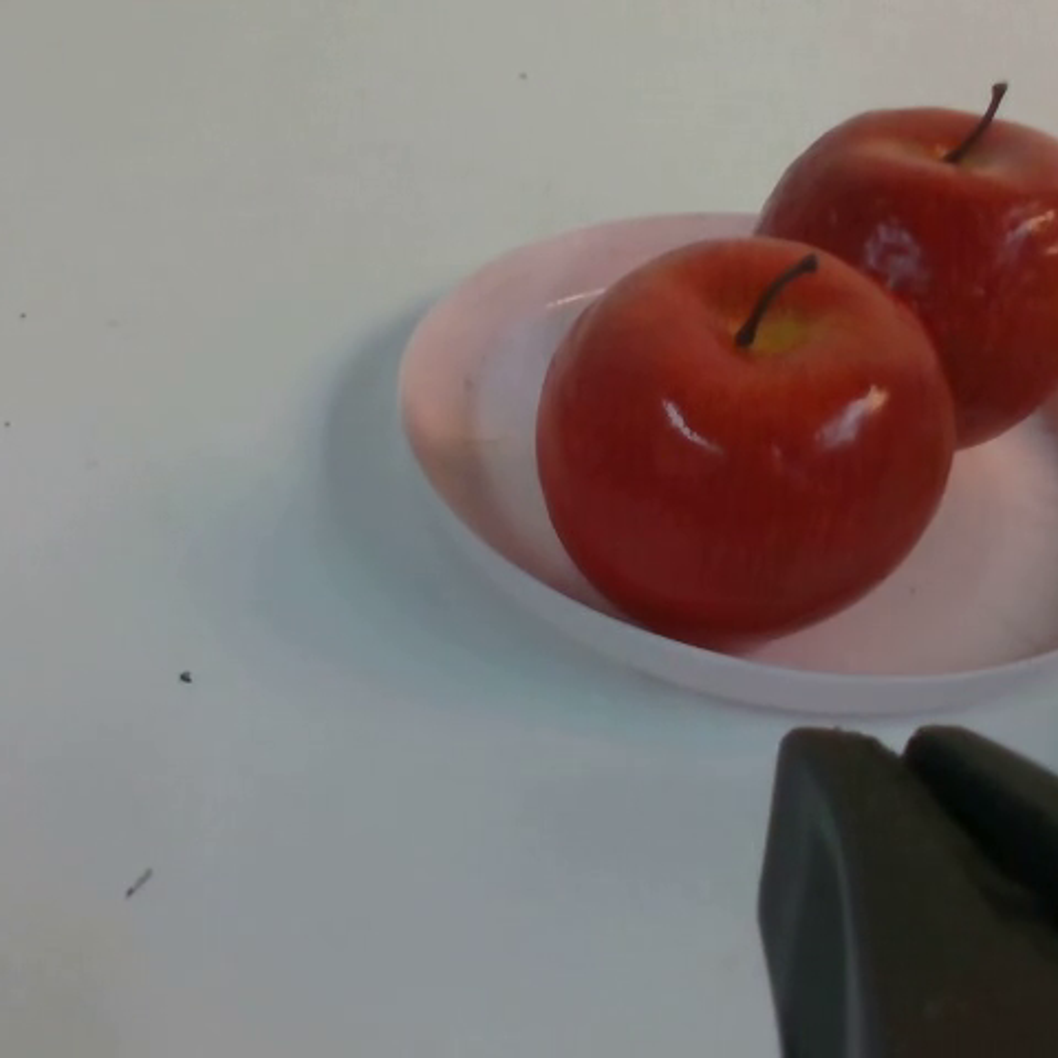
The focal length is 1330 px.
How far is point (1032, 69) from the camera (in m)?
0.510
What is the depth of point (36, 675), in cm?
27.7
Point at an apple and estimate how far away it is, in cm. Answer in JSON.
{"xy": [743, 417], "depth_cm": 23.5}
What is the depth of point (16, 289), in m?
0.387
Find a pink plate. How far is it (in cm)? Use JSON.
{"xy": [979, 618], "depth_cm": 29.1}
